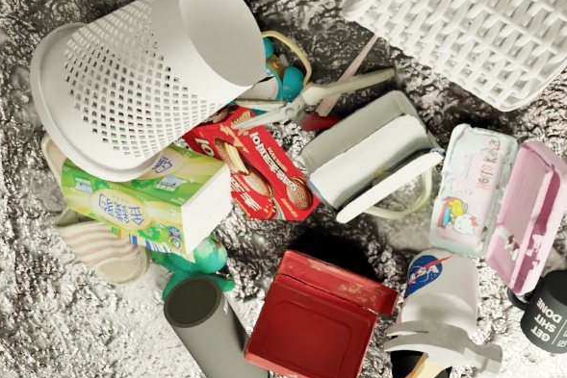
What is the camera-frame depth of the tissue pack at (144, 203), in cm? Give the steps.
Edges: (42, 151), (231, 201)
Physical size across the view ≈ 24.7 cm
Apparent size = √((231 - 42)² + (201 - 151)²) = 196 px
Focal length ≈ 880 px
Depth = focal length · physical size / apparent size = 880 · 24.7 / 196 = 110.9 cm
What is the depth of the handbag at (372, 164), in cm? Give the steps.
Edges: (314, 194), (423, 122)
Physical size across the view ≈ 15.4 cm
Apparent size = √((423 - 314)² + (194 - 122)²) = 131 px
Depth = focal length · physical size / apparent size = 880 · 15.4 / 131 = 103.5 cm
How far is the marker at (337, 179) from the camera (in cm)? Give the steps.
Edges: (332, 157), (351, 219)
Physical size across the view ≈ 8.2 cm
Apparent size = √((351 - 332)² + (219 - 157)²) = 65 px
Depth = focal length · physical size / apparent size = 880 · 8.2 / 65 = 111.0 cm
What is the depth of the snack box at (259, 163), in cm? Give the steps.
Edges: (212, 116), (300, 220)
Physical size across the view ≈ 16.6 cm
Apparent size = √((300 - 212)² + (220 - 116)²) = 136 px
Depth = focal length · physical size / apparent size = 880 · 16.6 / 136 = 107.4 cm
